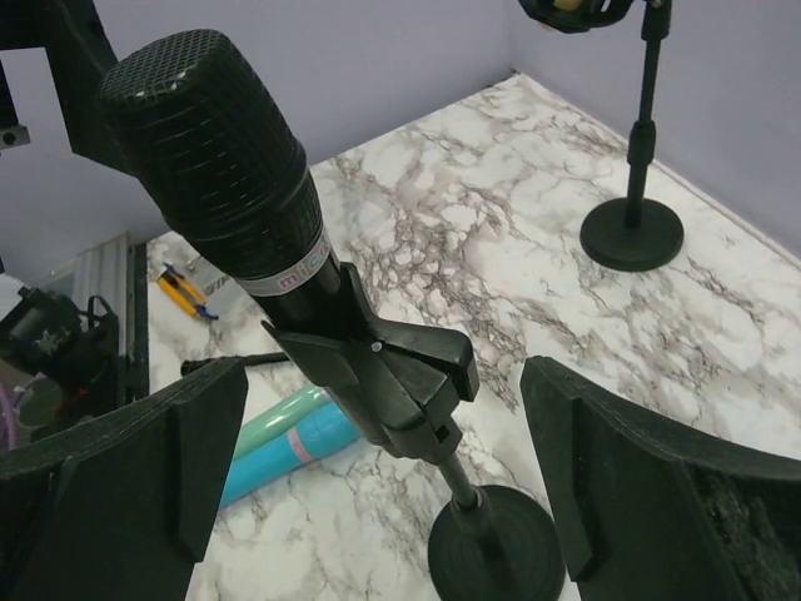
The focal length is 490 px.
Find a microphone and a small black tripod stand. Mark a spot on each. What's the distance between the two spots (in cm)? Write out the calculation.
Microphone: at (207, 140), depth ≈ 12.1 cm
Small black tripod stand: at (632, 232), depth ≈ 55.1 cm
Offset in the image plane ≈ 30.9 cm
Depth offset = 55.1 − 12.1 = 43.0 cm
Total distance = √(offset in the image plane² + depth offset²) = √(30.9² + 43.0²) = 53.0 cm
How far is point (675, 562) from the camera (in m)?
0.069
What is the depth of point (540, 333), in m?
0.520
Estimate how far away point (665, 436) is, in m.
0.083
